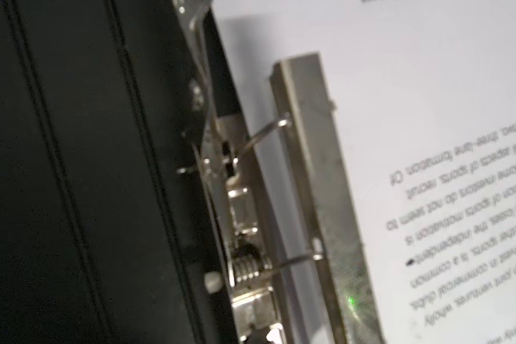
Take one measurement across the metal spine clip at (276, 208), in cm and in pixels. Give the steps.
Physical size ~ 3.1 cm
Edges: (212, 223), (348, 192)
Size in the image = sqrt((348 - 212)**2 + (223 - 192)**2) = 139 px
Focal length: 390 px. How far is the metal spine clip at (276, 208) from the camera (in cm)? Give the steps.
Distance = focal length * physical size / size in the image = 390 * 3.1 / 139 = 8.7 cm
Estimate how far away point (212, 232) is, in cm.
9.3
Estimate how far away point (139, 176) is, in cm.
9.1
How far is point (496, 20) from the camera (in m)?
0.12
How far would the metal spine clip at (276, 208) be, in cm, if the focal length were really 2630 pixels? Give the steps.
Distance = focal length * physical size / size in the image = 2630 * 3.1 / 139 = 58.7 cm
